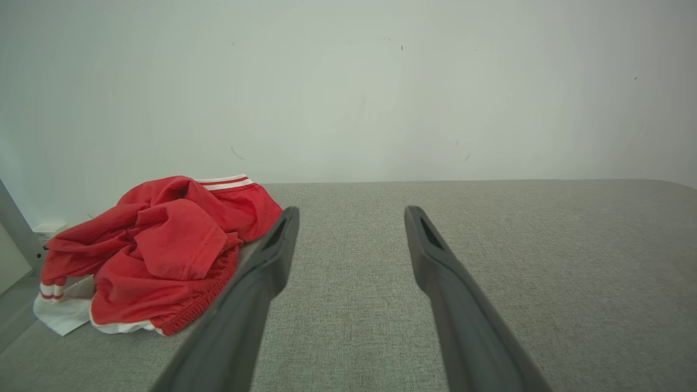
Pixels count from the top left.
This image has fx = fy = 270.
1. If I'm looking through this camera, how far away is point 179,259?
Roughly 20.6 centimetres.
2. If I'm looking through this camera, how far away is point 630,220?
Roughly 33.8 centimetres.
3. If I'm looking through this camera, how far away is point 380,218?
Roughly 35.1 centimetres.
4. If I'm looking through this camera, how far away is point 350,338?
Roughly 20.7 centimetres.
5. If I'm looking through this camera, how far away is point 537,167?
Roughly 64.6 centimetres.
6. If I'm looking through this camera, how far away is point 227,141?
Roughly 61.9 centimetres.
